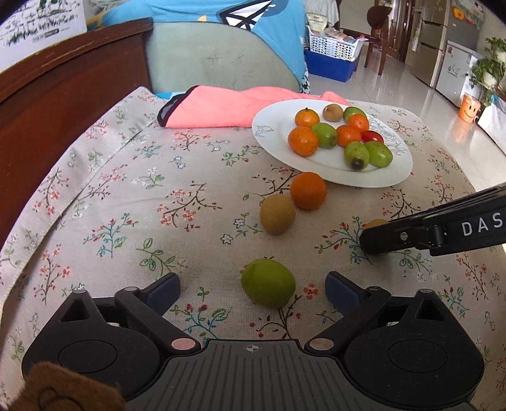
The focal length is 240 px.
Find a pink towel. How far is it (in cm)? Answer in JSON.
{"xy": [204, 106], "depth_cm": 29.1}
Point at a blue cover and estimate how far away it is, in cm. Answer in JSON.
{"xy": [278, 21], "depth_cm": 30.8}
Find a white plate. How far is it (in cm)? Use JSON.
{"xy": [273, 124], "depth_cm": 27.6}
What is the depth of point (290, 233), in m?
0.18
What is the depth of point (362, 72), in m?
1.80
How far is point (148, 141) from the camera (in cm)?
28.4
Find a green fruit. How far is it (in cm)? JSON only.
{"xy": [268, 283], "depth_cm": 13.0}
